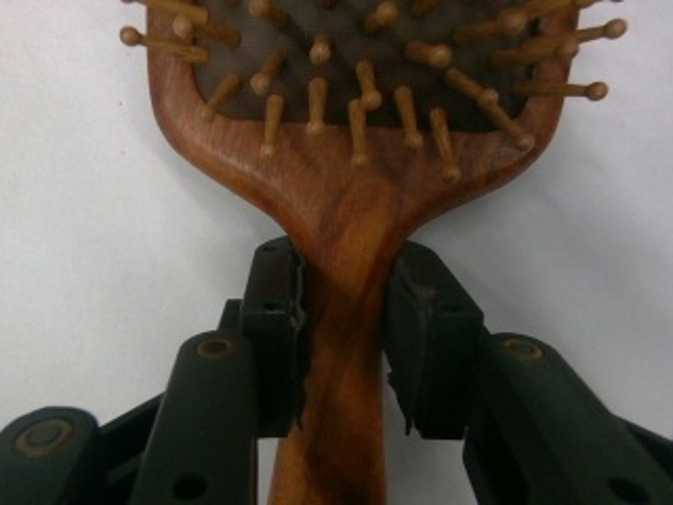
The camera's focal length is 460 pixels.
How far into the scene is the spot at pixel (160, 152), counting from the camera?
It's roughly 0.099 meters from the lens.
Which sits closer to the camera, the spot at pixel (263, 297) or the spot at pixel (19, 158), in this frame?
The spot at pixel (263, 297) is nearer.
If I'm looking through this camera, how far away is the spot at pixel (589, 428)?
That's 0.054 meters.
Pick the farther one: the spot at pixel (518, 455) or the spot at pixel (327, 276).
I think the spot at pixel (327, 276).
i need the depth for the spot at pixel (211, 365)
About 0.061 meters from the camera.
